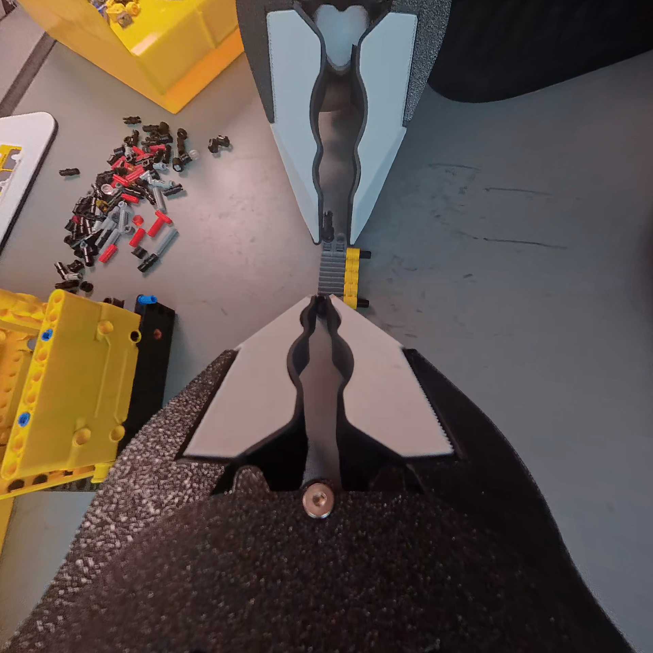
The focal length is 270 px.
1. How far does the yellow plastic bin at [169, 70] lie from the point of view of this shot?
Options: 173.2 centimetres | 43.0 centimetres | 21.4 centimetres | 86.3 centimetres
21.4 centimetres
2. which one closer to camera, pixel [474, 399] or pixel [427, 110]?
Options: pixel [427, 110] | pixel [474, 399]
pixel [474, 399]
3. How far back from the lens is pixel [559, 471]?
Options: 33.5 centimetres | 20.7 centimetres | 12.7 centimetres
12.7 centimetres
